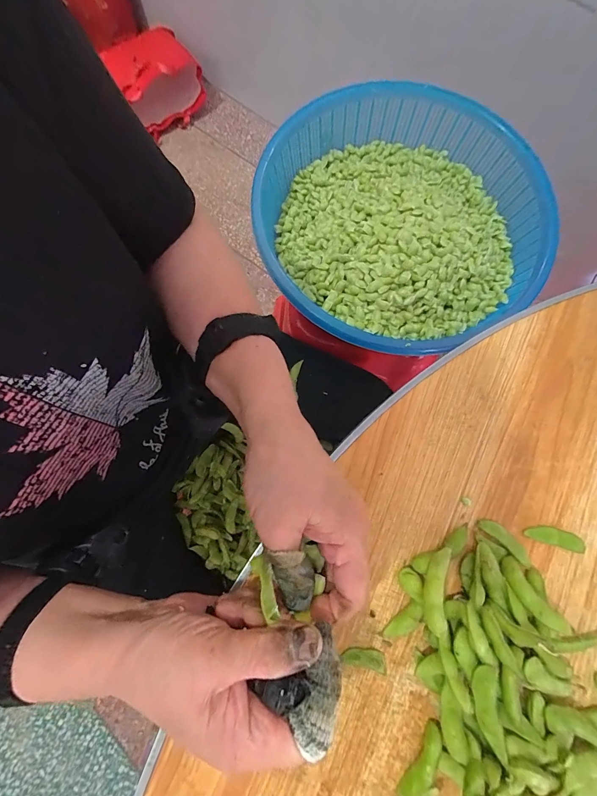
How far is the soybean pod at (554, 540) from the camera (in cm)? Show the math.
Edges: (524, 529), (585, 547)
Actual span ≈ 4.9 cm
Span in the image = √((585 − 524)² + (547 − 529)²) = 64 px
Focal length ≈ 340 px
Depth = focal length × actual span / span in the image = 340 × 4.9 / 64 = 26.0 cm
